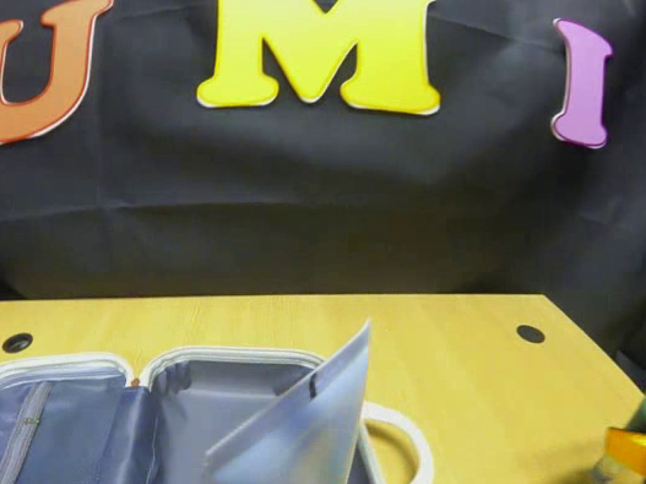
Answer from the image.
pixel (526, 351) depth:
51.3 centimeters.
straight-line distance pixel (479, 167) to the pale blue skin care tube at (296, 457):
59.1 centimeters.
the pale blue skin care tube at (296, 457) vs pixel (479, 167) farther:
Pixel (479, 167).
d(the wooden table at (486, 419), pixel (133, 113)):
64.5 centimeters.
